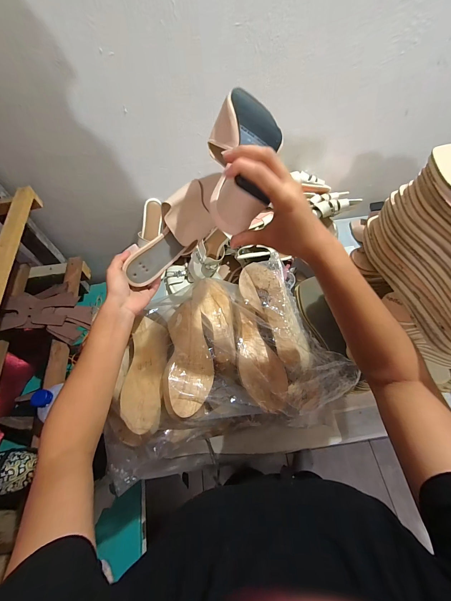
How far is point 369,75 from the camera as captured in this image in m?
0.591

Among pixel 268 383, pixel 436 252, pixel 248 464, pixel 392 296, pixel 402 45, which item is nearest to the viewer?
pixel 436 252

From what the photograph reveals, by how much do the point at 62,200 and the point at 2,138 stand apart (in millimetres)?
222

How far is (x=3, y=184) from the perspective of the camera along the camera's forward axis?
69.1 centimetres

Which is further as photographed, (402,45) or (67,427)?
(402,45)

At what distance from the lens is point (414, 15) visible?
51.1 centimetres

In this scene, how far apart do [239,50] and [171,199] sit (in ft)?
1.246

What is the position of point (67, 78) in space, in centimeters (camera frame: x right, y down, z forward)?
(-32.5, -45.7, 51.9)

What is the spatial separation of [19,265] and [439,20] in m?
1.230

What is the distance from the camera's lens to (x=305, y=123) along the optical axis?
0.662m

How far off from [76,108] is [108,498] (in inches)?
37.96

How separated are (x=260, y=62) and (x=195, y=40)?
14.2cm

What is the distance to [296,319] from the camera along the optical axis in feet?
1.546

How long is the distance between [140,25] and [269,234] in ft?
1.722

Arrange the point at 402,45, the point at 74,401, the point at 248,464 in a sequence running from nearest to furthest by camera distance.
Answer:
1. the point at 74,401
2. the point at 402,45
3. the point at 248,464

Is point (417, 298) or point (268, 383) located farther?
point (268, 383)

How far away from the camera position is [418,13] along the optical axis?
0.508 m

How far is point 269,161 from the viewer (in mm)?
246

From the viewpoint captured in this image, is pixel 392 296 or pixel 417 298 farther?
pixel 392 296

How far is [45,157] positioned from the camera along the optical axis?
76.1 cm

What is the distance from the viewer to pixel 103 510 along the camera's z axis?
0.655m

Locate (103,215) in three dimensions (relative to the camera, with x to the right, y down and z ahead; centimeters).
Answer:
(-47.7, -33.4, 99.3)

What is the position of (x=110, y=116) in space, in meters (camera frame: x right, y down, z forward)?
(-0.268, -0.427, 0.586)
